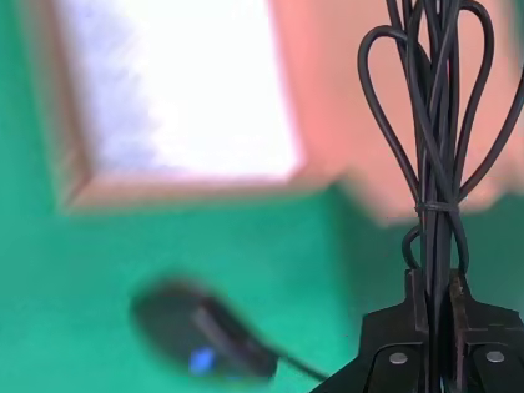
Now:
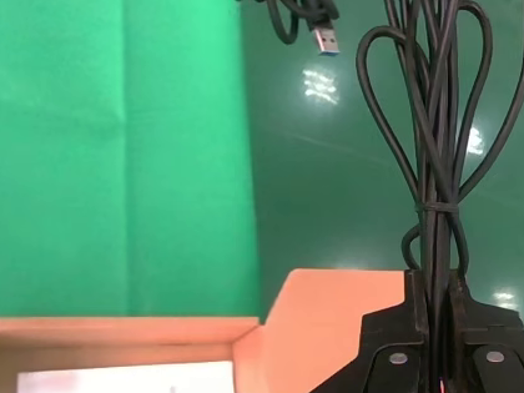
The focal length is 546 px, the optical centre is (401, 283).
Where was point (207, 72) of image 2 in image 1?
out of view
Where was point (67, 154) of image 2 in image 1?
out of view
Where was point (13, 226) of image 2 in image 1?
out of view
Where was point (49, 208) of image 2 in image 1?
out of view
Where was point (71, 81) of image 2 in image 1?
out of view
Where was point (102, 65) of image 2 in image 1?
out of view
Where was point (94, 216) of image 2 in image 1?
out of view
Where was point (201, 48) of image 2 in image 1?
out of view
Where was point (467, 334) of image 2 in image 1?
on the gripper
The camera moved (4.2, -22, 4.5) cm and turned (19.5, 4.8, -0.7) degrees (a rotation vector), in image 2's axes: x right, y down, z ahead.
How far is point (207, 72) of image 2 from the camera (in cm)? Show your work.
Same point in image 1: out of view, so can't triangulate
Estimated depth: about 53.7 cm
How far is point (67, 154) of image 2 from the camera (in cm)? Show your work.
Same point in image 1: out of view, so can't triangulate
Estimated depth: about 42.5 cm
